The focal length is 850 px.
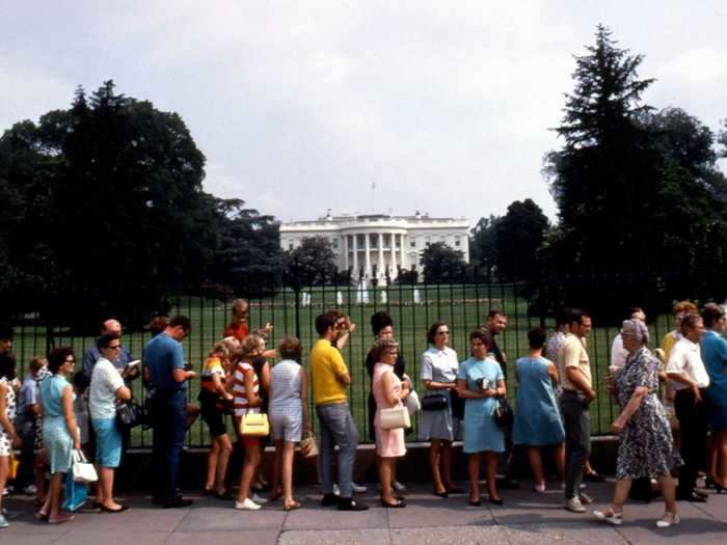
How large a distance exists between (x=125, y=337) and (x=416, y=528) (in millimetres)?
18448

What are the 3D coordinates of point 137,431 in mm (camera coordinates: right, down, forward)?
(-3165, 2226, 11875)

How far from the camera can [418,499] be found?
802 cm

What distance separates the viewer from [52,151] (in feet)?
191

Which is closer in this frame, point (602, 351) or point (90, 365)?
point (90, 365)

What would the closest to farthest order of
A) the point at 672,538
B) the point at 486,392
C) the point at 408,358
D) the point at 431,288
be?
1. the point at 672,538
2. the point at 486,392
3. the point at 431,288
4. the point at 408,358

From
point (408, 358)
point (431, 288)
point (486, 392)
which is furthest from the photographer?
point (408, 358)

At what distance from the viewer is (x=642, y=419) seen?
686cm

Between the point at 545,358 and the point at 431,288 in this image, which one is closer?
the point at 545,358

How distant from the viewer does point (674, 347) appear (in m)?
7.70

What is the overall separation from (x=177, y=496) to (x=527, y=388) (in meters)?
3.45

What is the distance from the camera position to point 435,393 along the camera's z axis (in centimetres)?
820

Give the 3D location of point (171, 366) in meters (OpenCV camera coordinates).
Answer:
(-1.75, 0.87, 7.76)

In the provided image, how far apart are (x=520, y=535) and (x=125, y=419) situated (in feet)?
12.0

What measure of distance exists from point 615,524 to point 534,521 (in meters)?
0.65

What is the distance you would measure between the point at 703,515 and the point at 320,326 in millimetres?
3665

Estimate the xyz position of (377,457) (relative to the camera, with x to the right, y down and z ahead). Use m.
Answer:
(0.13, 1.76, 8.07)

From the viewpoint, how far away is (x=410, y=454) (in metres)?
8.71

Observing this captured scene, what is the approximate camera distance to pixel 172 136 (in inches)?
2247

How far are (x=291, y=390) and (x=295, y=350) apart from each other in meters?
0.37

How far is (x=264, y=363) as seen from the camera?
814 cm

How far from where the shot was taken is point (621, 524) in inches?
273

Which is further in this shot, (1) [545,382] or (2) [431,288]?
(2) [431,288]
